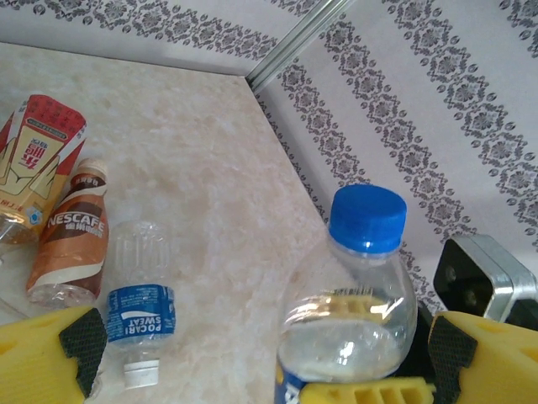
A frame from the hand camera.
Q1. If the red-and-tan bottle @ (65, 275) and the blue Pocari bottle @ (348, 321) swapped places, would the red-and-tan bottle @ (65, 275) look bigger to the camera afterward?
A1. yes

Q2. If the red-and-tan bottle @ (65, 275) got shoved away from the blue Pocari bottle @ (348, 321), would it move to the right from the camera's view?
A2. no

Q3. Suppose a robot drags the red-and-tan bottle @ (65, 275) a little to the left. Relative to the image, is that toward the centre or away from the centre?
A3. away from the centre

